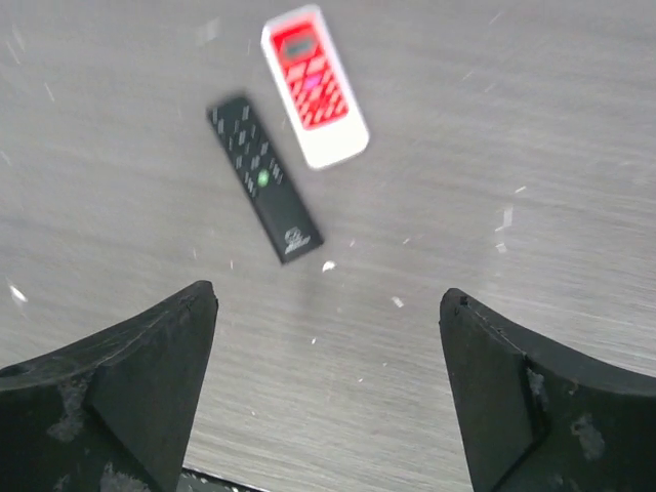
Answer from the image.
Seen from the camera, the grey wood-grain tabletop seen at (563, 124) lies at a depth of thirty-six centimetres.
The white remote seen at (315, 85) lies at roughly thirty-seven centimetres from the camera.
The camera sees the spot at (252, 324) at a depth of thirty-seven centimetres.
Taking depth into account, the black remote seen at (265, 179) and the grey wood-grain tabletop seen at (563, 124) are twenty-five centimetres apart.
